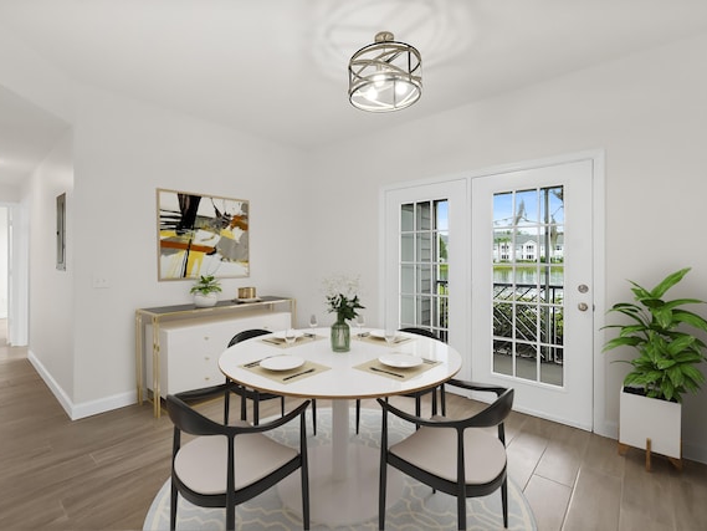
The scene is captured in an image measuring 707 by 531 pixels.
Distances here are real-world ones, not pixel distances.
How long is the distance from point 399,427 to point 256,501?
1254mm

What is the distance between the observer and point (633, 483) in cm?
218

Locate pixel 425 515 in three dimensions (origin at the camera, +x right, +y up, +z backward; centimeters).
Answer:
(36, -126, -187)

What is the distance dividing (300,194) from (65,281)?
265 cm

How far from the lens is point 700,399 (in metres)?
2.44

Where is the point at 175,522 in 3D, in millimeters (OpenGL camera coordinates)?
(-835, -1205, -1703)

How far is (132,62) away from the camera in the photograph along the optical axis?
2.63 m

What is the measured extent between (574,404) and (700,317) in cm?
107

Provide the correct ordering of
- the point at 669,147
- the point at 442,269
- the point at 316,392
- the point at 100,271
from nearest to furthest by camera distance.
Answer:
the point at 316,392 → the point at 669,147 → the point at 100,271 → the point at 442,269

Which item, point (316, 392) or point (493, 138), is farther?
point (493, 138)

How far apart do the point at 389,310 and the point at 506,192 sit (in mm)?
1655

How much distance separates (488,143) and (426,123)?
0.69 meters

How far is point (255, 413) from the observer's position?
2.34 meters

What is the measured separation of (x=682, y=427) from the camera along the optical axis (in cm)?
250

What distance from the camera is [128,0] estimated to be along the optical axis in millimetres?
2002

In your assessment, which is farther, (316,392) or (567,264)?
(567,264)

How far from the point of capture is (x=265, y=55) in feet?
8.45

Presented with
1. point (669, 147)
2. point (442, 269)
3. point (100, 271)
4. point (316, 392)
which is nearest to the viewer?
point (316, 392)

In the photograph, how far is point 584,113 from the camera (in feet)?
9.33

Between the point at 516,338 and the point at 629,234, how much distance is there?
1152 mm

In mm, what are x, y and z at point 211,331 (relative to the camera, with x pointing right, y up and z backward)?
(-1289, -597, -3306)

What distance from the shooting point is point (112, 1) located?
2.01m

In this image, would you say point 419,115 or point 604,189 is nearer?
point 604,189
